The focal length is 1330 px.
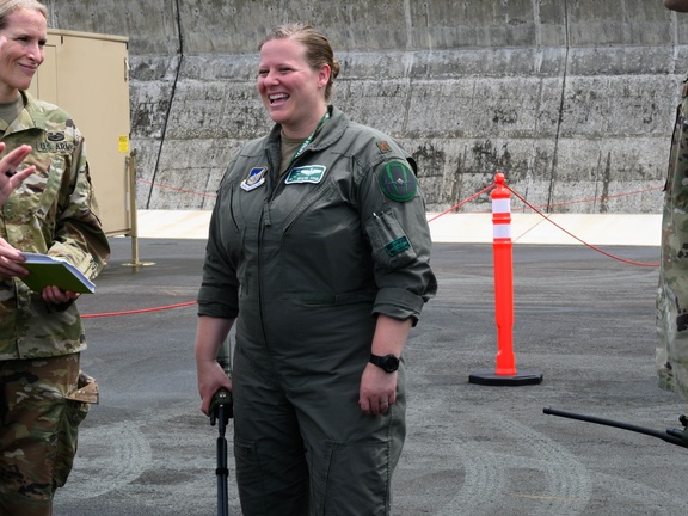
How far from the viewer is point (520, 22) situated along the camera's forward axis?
2435cm

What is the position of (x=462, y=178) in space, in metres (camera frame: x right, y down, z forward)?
(2.08, -1.39, 23.29)

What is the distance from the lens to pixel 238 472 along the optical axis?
13.3 feet

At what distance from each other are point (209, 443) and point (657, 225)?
14.3m

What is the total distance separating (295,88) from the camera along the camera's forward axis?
401 cm

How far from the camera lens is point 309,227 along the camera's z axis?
3883mm

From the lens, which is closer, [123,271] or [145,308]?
[145,308]

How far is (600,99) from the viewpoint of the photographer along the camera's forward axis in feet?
76.8

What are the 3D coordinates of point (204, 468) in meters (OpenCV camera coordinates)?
(-0.71, 1.08, 6.78)

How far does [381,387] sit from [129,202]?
13857 millimetres

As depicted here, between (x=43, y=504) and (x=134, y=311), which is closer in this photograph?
(x=43, y=504)

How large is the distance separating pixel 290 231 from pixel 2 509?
1.32 meters

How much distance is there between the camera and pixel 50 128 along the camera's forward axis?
14.4ft

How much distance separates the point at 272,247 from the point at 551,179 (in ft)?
63.6

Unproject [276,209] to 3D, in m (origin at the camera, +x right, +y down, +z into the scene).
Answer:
(-0.20, -0.14, 3.95)

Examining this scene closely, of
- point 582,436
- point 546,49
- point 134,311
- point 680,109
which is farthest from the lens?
point 546,49

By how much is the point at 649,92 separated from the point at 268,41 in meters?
20.1

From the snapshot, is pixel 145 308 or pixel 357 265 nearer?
pixel 357 265

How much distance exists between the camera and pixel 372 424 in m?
3.87

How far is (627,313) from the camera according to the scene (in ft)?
39.3

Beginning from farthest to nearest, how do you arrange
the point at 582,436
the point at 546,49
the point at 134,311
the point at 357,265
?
the point at 546,49 > the point at 134,311 > the point at 582,436 > the point at 357,265

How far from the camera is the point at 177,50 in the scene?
2625 centimetres

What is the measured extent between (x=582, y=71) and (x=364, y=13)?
4259 millimetres
